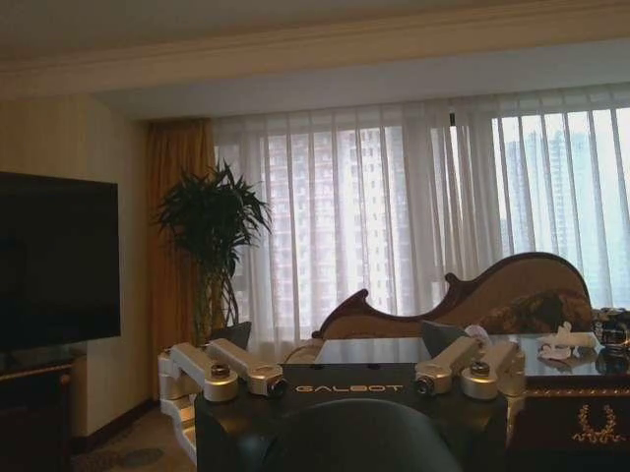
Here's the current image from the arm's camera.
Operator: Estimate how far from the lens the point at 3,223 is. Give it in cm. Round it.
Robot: about 200 cm
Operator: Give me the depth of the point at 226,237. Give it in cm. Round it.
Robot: about 245 cm
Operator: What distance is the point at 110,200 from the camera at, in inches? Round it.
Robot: about 94 in
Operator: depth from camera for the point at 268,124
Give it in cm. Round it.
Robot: about 327 cm
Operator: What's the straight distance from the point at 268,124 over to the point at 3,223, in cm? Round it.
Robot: about 198 cm
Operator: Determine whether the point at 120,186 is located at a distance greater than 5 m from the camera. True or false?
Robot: false
